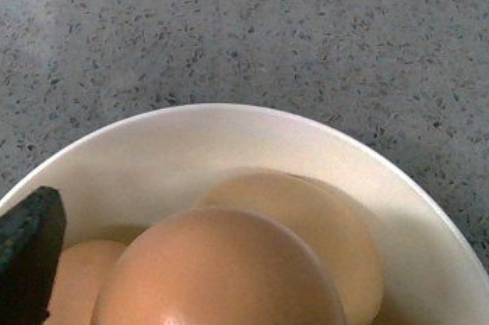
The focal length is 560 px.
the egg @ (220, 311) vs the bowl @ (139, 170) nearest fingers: the egg
